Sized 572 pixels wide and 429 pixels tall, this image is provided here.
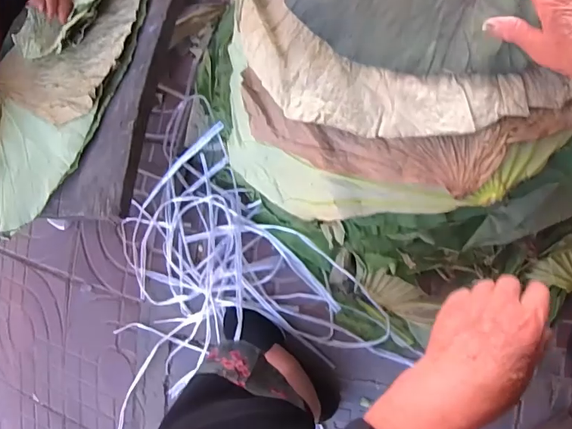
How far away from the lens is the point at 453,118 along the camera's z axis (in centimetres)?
38.2

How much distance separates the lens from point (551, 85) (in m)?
0.376

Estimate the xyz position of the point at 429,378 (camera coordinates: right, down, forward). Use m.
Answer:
(0.083, 0.102, 0.265)

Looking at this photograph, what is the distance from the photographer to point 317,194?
46.1 cm

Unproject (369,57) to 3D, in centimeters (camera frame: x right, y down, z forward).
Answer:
(7.2, -14.5, 40.8)

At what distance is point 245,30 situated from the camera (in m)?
0.460

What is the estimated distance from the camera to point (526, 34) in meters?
0.336

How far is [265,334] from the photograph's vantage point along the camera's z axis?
0.771 m

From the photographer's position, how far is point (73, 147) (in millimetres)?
548

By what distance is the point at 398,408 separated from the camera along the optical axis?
0.259m

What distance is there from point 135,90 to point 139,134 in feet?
0.179

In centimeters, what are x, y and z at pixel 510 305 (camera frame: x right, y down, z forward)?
(15.0, 6.5, 28.7)

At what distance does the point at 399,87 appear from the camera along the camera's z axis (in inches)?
15.70
